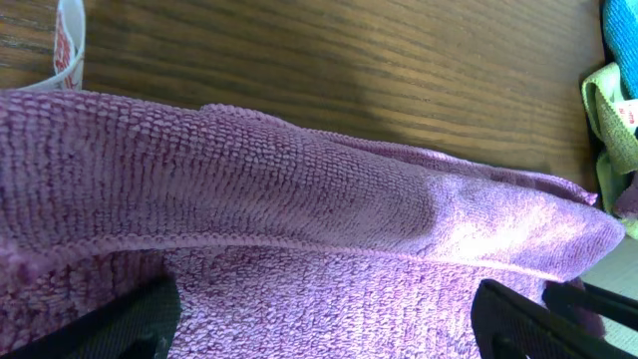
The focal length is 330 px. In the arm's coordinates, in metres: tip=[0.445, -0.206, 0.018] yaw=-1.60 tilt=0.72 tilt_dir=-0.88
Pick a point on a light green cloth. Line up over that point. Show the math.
Light green cloth: pixel (616, 164)
Going straight down, the gripper lands at: (284, 275)
Offset right in the image ~ 0.279 m
Offset up in the image ~ 0.047 m
Image right, in the arm's axes = (cos(yaw), sin(yaw)) = (cos(-1.60), sin(-1.60)) = (-0.029, -1.000)
Image up, in the arm's axes = (-sin(yaw), cos(yaw)) = (1.000, -0.029)
Move = offset right * image right + offset up * image up = 0.279 * (-0.029, -1.000) + 0.047 * (1.000, -0.029) = (0.039, -0.280) m
Target = tip + move = (0.445, -0.206) + (0.039, -0.280) = (0.484, -0.486) m
Length of the move = sqrt(0.039**2 + (-0.280)**2) = 0.283 m
Lined up before the move (within 0.02 m)? 0.283 >= 0.02, so no
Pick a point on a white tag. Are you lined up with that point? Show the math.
White tag: pixel (70, 15)
Going straight down, the gripper lands at: (284, 275)
Offset right in the image ~ -0.061 m
Offset up in the image ~ 0.076 m
Image right, in the arm's axes = (cos(yaw), sin(yaw)) = (cos(-1.60), sin(-1.60)) = (-0.029, -1.000)
Image up, in the arm's axes = (-sin(yaw), cos(yaw)) = (1.000, -0.029)
Move = offset right * image right + offset up * image up = -0.061 * (-0.029, -1.000) + 0.076 * (1.000, -0.029) = (0.078, 0.059) m
Target = tip + move = (0.445, -0.206) + (0.078, 0.059) = (0.523, -0.147) m
Length of the move = sqrt(0.078**2 + 0.059**2) = 0.098 m
Lined up (within 0.02 m)? 0.098 >= 0.02, so no
